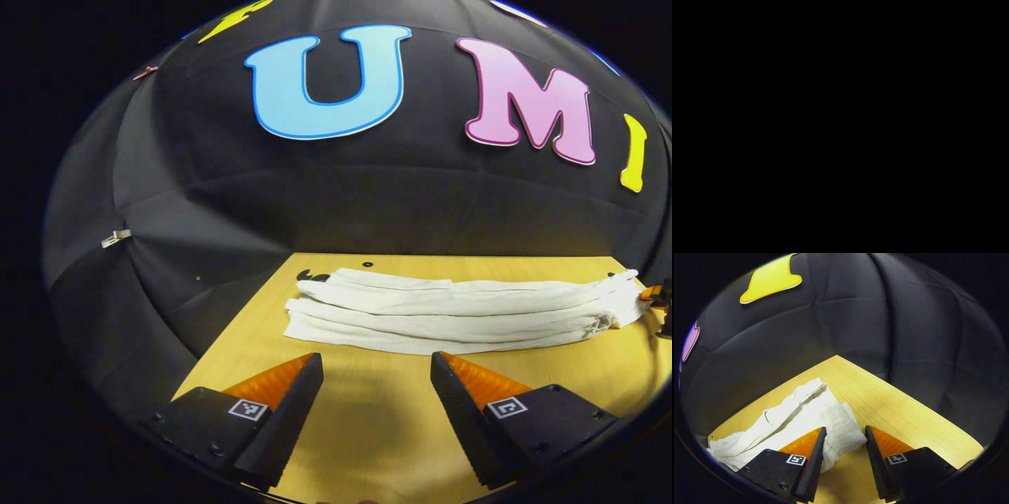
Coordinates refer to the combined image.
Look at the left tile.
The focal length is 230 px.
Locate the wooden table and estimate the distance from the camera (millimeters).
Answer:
[376,406], 218 millimeters

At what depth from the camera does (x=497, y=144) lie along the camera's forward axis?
11.02 inches

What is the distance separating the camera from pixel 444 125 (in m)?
0.297

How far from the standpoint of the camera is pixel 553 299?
0.940ft

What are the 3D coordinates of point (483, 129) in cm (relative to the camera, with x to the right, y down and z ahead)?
(24.4, -25.0, 27.2)

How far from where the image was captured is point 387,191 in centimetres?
43.2

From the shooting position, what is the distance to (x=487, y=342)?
0.880 feet

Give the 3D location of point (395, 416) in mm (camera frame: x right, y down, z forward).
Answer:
(62, 230, 198)

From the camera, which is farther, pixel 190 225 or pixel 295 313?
pixel 190 225

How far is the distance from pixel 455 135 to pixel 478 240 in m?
0.292

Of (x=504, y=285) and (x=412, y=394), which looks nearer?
(x=412, y=394)

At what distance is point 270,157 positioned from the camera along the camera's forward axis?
1.406ft

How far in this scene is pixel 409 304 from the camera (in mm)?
391

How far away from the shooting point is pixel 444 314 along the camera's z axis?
13.69 inches

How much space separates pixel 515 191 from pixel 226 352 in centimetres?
66.8

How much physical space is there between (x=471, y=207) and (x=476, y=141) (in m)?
0.165

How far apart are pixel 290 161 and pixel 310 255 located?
0.314 m
